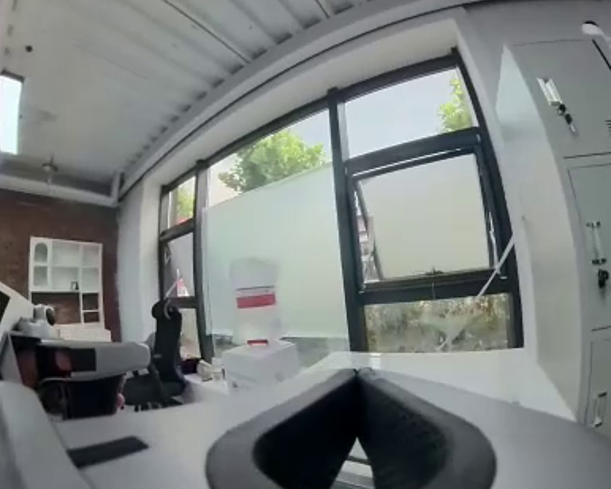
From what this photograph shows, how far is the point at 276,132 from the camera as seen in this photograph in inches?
80.68

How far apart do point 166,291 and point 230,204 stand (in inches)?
61.29

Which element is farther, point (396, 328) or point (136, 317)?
point (136, 317)

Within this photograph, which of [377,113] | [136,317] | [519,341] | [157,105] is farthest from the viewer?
[136,317]

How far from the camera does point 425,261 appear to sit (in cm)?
141.7

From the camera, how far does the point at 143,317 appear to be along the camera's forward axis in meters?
2.669

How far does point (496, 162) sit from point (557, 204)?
0.750m

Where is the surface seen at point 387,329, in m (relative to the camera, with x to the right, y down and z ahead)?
(0.496, 0.538, 1.376)

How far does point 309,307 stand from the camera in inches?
66.26

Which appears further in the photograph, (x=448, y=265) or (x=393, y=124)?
(x=393, y=124)

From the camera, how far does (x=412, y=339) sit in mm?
1288

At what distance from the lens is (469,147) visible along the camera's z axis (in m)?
1.131

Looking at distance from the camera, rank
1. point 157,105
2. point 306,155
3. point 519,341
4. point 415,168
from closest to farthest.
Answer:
point 519,341 → point 415,168 → point 306,155 → point 157,105

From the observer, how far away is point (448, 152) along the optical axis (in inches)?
48.15

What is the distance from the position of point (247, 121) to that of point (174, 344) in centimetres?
198.6

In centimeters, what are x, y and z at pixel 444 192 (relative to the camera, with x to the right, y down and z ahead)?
(84.5, -33.6, 130.5)

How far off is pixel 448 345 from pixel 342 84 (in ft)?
6.469

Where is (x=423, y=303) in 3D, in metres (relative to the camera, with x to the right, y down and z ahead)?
(0.677, 0.344, 1.252)

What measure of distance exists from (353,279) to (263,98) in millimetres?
1554

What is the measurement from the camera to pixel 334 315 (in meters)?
1.561

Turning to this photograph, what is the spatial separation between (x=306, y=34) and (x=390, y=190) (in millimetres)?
1287

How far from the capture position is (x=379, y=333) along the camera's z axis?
140.3 centimetres

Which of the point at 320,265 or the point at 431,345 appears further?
the point at 320,265
